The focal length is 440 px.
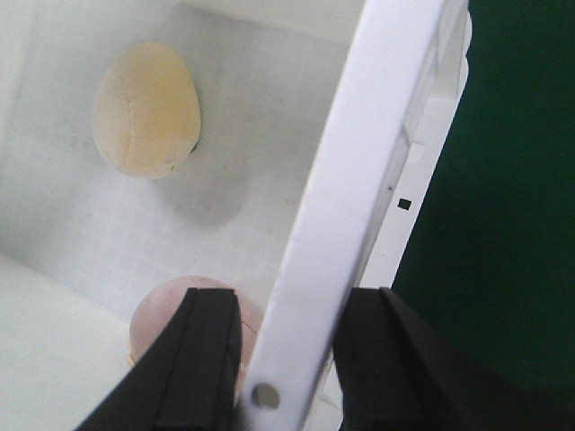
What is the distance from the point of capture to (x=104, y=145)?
0.29 m

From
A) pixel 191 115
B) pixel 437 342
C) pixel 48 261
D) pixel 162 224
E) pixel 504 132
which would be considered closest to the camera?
pixel 437 342

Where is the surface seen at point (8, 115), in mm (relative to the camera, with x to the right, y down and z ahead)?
(-266, -83, 425)

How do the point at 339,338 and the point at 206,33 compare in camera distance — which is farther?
the point at 206,33

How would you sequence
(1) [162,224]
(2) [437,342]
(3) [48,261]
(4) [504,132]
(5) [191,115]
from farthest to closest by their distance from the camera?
(3) [48,261]
(1) [162,224]
(5) [191,115]
(4) [504,132]
(2) [437,342]

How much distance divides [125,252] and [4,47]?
214 mm

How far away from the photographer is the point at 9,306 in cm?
34.8

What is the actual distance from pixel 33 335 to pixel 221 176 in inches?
7.01

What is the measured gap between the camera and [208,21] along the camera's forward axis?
345 mm

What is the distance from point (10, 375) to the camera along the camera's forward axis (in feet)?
0.90

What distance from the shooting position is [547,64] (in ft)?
0.92

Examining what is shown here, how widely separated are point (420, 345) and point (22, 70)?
442 millimetres

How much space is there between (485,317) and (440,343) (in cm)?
23.8

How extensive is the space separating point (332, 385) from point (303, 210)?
21.1 centimetres

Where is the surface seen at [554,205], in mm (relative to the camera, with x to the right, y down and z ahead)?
(167, 2, 280)

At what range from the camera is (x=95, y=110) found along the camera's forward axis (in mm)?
293

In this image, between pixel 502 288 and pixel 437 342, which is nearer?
pixel 437 342

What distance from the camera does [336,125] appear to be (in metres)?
0.08

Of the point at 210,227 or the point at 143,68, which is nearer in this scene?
the point at 143,68

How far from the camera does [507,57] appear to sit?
0.949ft

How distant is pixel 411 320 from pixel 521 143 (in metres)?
0.24

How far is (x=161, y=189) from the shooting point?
36.5cm

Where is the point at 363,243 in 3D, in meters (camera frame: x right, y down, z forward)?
(0.015, 0.008, 0.085)
